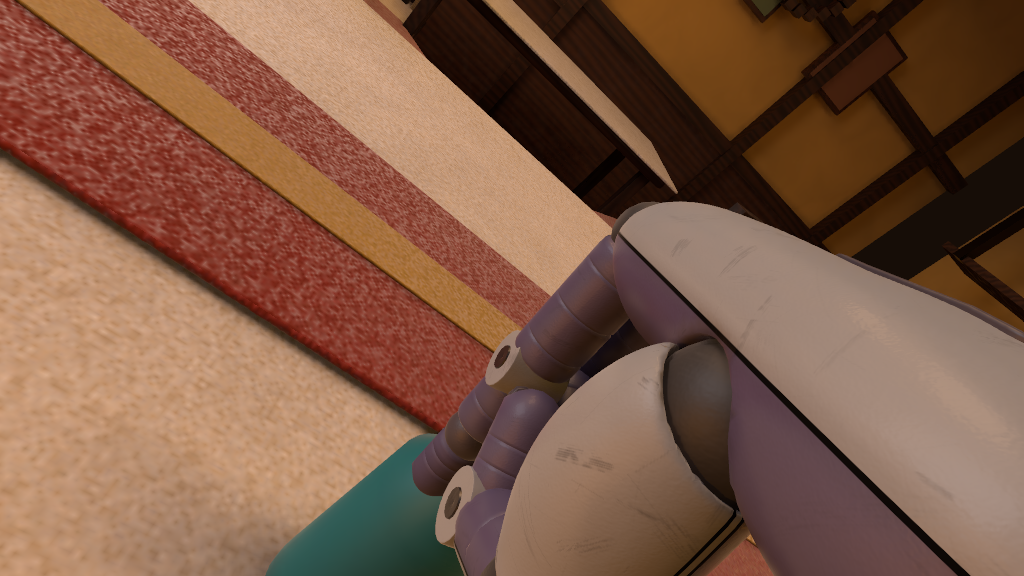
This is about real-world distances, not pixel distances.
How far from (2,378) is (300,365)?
17.5 cm

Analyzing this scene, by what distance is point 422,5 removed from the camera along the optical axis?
7.337 ft

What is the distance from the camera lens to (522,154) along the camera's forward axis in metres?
1.264

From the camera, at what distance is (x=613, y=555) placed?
0.267 ft

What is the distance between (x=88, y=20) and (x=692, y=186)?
4.085 m

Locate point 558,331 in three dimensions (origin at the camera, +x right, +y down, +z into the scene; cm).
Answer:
(1.2, 1.1, 14.5)

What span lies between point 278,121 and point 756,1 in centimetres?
377.9

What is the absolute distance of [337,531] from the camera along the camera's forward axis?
270 millimetres

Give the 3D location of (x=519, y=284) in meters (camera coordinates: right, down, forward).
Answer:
(0.010, -0.005, 0.783)

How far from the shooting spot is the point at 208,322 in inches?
15.90

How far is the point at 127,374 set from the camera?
0.340m

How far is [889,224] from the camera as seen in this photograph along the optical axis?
438.9 cm

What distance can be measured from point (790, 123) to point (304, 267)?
14.005 ft

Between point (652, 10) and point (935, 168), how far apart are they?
2.320m

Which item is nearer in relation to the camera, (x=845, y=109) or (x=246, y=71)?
(x=246, y=71)

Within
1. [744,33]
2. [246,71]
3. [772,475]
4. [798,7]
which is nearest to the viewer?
[772,475]

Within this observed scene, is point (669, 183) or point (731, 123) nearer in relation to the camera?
point (669, 183)

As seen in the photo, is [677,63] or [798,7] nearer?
[798,7]

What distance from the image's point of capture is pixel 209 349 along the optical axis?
0.391 metres

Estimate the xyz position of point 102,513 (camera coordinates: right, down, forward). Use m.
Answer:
(-0.204, 0.112, 0.287)

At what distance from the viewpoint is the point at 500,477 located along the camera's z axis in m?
0.134

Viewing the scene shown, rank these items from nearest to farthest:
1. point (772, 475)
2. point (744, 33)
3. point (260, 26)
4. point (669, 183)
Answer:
point (772, 475) → point (260, 26) → point (669, 183) → point (744, 33)

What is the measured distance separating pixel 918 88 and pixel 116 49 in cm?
469.6
